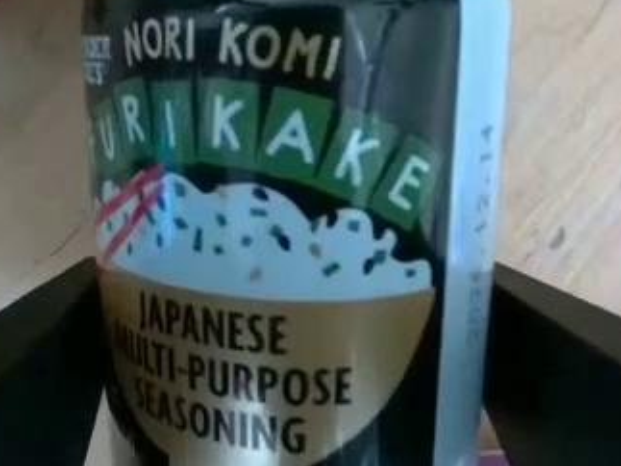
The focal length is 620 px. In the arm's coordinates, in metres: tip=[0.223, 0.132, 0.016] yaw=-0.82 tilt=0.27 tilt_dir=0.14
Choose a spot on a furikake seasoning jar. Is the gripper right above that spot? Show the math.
Furikake seasoning jar: at (281, 191)
Going straight down, the gripper lands at: (281, 281)
Gap right in the image ≈ -0.011 m
Gap up in the image ≈ 0.022 m
Image right, in the arm's axes = (cos(yaw), sin(yaw)) = (cos(-0.82), sin(-0.82)) = (0.682, -0.731)
Image up, in the arm's axes = (-sin(yaw), cos(yaw)) = (0.731, 0.682)
Move = gap right × image right + gap up × image up = -0.011 × (0.682, -0.731) + 0.022 × (0.731, 0.682) = (0.009, 0.023) m
Goal = tip + move = (0.223, 0.132) + (0.009, 0.023) = (0.232, 0.155) m
Distance to move = √(0.009² + 0.023²) = 0.025 m
Lined up (within 0.02 m)? 0.025 ≥ 0.02, so no
